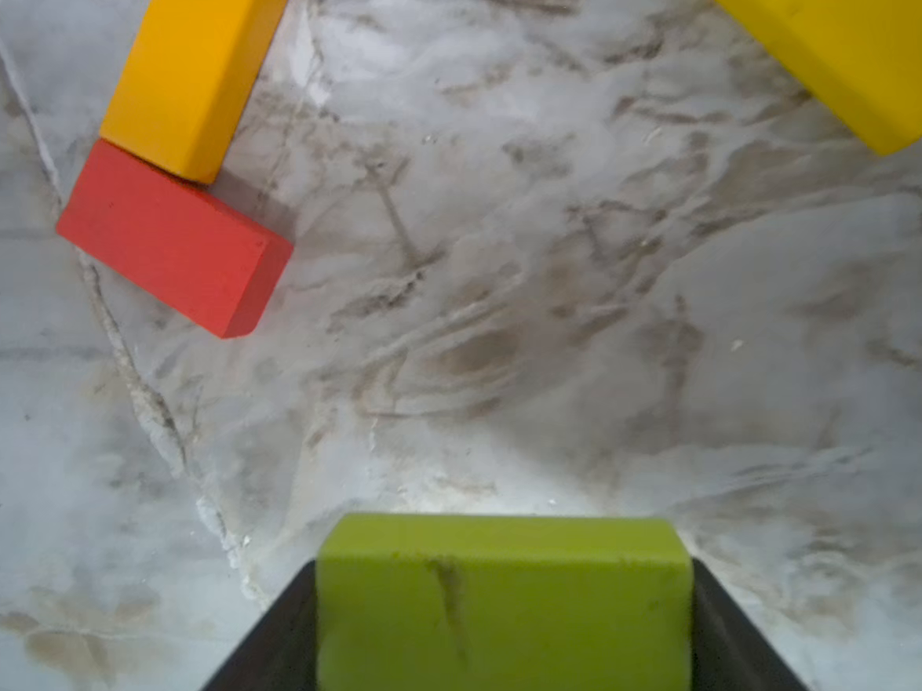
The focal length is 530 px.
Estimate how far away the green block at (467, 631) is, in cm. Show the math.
Real span ≈ 5.7 cm
Edges: (318, 629), (690, 636)
Apparent span = sqrt((690 - 318)^2 + (636 - 629)^2) = 372 px
Distance from the camera = focal length * real span / apparent span = 530 * 5.7 / 372 = 8.1 cm
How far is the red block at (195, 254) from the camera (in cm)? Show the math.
Real span ≈ 6.2 cm
Edges: (76, 182), (268, 298)
Apparent span = sqrt((268 - 76)^2 + (298 - 182)^2) = 224 px
Distance from the camera = focal length * real span / apparent span = 530 * 6.2 / 224 = 14.7 cm
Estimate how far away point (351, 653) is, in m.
0.080
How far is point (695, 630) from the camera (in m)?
0.082
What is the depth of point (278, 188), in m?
0.161
